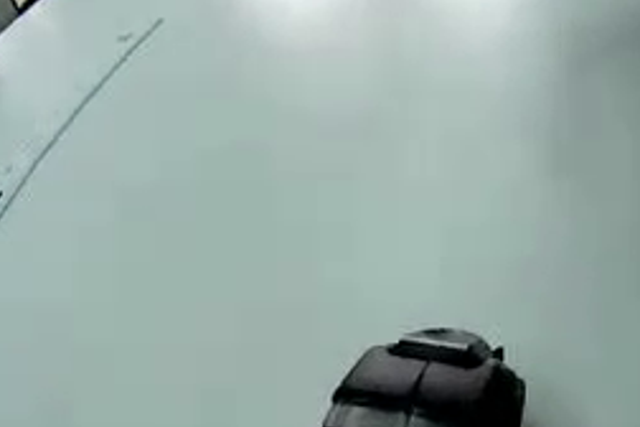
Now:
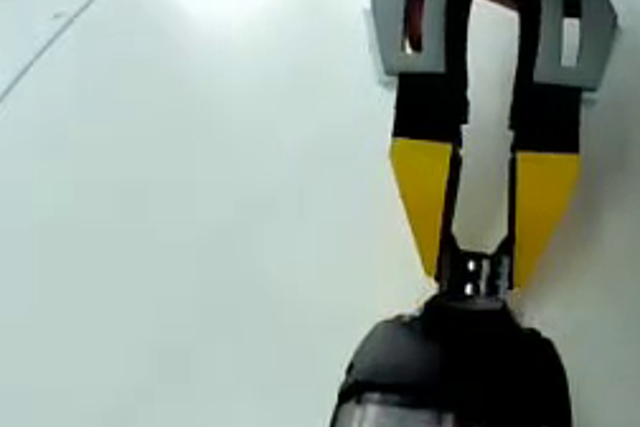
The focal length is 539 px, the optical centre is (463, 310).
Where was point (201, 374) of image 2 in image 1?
[249, 384]
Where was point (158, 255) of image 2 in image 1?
[218, 275]
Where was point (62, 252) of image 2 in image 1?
[131, 267]
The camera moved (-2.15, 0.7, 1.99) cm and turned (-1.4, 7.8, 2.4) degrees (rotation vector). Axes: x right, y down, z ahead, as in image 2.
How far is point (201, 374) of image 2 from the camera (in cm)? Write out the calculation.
In image 1: (249, 384)
Lens distortion: too large to triangulate
Depth by eye: about 18.4 cm
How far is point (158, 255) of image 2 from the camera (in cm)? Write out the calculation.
In image 1: (218, 275)
Lens distortion: too large to triangulate
Depth by eye: about 21.1 cm
